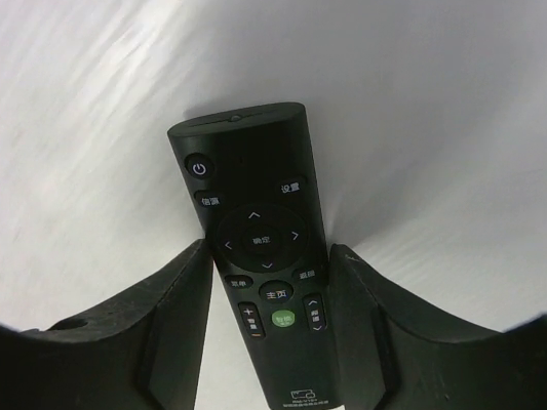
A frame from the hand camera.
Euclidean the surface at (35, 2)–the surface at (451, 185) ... 13 centimeters
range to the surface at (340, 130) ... 12 centimeters
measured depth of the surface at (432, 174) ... 13 centimeters
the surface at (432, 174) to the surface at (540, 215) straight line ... 5 centimeters
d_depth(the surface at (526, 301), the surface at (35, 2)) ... 6 centimeters
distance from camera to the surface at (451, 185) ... 13 centimeters
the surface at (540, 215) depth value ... 14 centimeters
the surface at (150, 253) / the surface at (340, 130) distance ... 8 centimeters
